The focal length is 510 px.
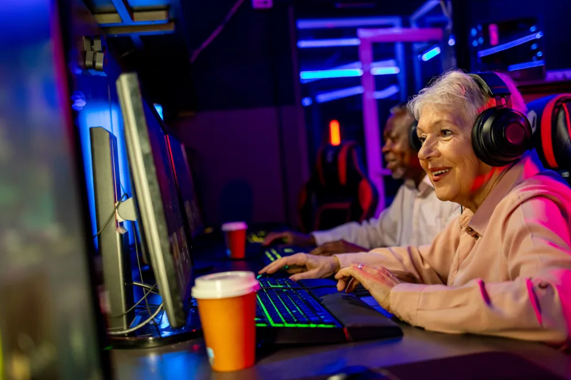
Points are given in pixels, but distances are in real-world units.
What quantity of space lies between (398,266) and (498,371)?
724mm

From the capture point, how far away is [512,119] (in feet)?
3.26

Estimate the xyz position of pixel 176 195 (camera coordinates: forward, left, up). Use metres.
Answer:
(1.06, 0.23, -0.01)

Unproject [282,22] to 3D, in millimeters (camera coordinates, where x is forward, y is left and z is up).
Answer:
(3652, 21, 1191)

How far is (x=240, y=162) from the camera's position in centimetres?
361

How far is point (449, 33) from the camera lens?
12.6 ft

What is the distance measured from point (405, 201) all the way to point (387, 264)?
3.54 feet

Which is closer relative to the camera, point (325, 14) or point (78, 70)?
point (78, 70)

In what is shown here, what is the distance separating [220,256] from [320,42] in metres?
3.88

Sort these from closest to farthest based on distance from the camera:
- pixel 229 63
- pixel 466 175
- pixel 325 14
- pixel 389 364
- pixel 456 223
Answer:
pixel 389 364 → pixel 466 175 → pixel 456 223 → pixel 229 63 → pixel 325 14

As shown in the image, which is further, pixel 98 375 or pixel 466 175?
pixel 466 175

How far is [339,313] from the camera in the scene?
0.88 meters

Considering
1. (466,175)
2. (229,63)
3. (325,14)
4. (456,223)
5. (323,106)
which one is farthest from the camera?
(323,106)

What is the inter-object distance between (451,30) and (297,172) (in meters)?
1.47

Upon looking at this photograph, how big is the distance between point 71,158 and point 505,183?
0.83m

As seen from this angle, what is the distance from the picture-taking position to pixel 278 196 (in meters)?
3.68

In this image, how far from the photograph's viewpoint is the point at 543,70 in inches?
108

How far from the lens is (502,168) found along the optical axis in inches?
41.7

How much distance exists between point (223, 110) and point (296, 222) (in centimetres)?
95

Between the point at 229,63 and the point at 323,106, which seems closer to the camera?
the point at 229,63

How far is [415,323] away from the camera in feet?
2.79

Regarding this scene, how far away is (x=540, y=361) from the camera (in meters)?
0.68

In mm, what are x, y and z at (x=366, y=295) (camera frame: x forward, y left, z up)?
(1127, -177, -231)
